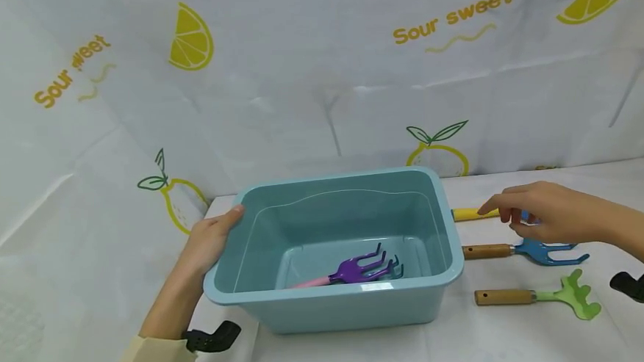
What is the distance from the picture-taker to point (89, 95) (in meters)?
0.590

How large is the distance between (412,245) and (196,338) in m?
0.367

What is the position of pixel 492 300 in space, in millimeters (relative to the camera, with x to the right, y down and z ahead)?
(254, 198, 486)

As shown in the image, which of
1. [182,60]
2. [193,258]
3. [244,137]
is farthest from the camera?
[244,137]

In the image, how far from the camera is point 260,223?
59.4 cm

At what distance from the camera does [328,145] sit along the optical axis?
69.5cm

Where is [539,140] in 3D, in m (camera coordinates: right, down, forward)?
(0.431, -0.091, 0.632)

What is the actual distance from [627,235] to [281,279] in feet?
1.651

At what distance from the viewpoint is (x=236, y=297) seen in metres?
0.442

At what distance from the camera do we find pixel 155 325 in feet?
1.359

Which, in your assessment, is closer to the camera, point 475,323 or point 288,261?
point 475,323

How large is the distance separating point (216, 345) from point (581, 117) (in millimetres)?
719

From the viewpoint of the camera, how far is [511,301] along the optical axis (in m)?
0.478

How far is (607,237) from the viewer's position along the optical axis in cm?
32.9

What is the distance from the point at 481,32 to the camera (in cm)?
47.9

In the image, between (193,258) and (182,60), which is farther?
(182,60)

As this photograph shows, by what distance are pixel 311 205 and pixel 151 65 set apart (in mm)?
369

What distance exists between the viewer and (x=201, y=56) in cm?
57.9

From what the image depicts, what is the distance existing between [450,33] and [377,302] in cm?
44.7

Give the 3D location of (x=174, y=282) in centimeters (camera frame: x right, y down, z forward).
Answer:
(-17.4, 13.6, 44.1)

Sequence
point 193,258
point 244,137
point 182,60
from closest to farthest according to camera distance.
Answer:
1. point 193,258
2. point 182,60
3. point 244,137

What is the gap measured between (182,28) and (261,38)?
117 mm
